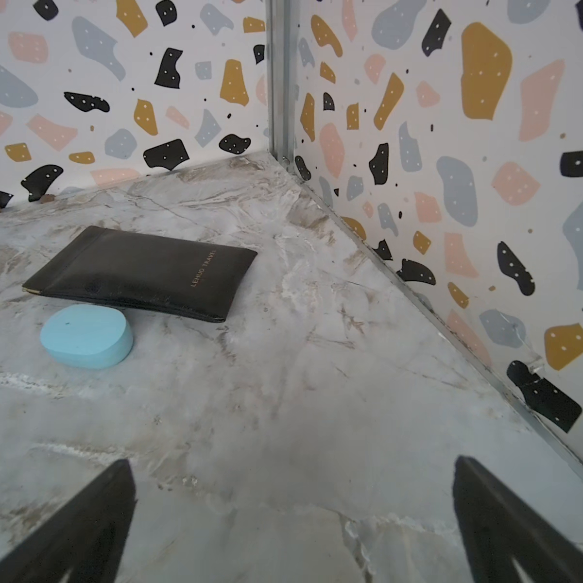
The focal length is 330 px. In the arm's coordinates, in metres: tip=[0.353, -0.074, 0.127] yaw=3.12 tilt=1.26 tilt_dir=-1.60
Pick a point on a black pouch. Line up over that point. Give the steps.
Black pouch: pixel (116, 268)
Where the gripper would land: (291, 554)
Offset right in the image ≈ -0.151 m
Offset up in the image ≈ 0.176 m
Image right, in the arm's axes = (cos(yaw), sin(yaw)) = (cos(3.12), sin(3.12)) = (-1.000, 0.022)
Image up, in the arm's axes = (-sin(yaw), cos(yaw)) = (-0.022, -1.000)
Move = offset right * image right + offset up * image up = -0.151 * (-1.000, 0.022) + 0.176 * (-0.022, -1.000) = (0.147, -0.179) m
Goal = tip + move = (0.353, -0.074) + (0.147, -0.179) = (0.500, -0.253) m
Length of the move = sqrt(0.147^2 + (-0.179)^2) = 0.232 m
Lined up already (within 0.02 m)? 0.232 >= 0.02, so no
